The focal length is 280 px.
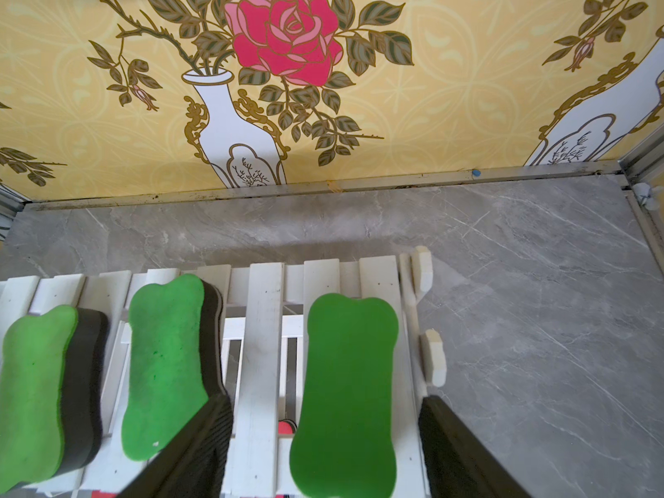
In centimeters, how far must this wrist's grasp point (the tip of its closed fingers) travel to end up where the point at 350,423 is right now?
2.3

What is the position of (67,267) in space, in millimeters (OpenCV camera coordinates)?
(-471, 30, 475)

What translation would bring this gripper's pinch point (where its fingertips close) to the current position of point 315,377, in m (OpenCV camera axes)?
(-0.004, -0.001, 0.022)

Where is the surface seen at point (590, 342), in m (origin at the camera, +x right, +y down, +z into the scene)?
(0.347, 0.118, 0.391)

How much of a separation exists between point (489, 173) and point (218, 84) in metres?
0.464

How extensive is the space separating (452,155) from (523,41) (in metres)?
0.176

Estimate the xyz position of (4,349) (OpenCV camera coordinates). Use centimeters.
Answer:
(-15.8, 4.5, 12.8)

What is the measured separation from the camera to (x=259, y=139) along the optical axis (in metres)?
0.448

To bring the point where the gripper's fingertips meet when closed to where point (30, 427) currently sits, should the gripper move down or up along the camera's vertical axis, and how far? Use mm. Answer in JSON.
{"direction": "down", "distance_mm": 19}

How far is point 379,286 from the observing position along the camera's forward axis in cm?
14.9

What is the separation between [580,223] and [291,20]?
1.643ft

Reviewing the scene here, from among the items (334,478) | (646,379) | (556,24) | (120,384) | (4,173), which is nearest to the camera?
(334,478)

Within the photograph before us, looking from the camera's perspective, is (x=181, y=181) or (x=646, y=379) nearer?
(x=646, y=379)

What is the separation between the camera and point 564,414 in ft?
1.183

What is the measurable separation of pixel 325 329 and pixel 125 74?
42.0 centimetres

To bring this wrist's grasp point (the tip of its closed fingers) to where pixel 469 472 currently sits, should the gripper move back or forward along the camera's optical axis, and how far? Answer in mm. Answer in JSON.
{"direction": "back", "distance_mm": 30}

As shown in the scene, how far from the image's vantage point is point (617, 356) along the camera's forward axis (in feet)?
1.256

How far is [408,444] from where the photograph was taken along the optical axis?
122 millimetres

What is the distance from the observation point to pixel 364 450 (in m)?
0.107

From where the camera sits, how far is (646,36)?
0.333 metres

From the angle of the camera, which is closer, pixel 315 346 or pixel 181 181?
pixel 315 346

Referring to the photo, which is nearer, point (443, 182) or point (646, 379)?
point (646, 379)

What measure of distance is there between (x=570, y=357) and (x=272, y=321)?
0.432 meters

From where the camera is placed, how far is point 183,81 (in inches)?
14.10

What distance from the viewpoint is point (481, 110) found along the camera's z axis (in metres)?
0.413

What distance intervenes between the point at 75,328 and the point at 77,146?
47.2 cm

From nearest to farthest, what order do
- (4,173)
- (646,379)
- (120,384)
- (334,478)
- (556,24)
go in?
(334,478) → (120,384) → (556,24) → (646,379) → (4,173)
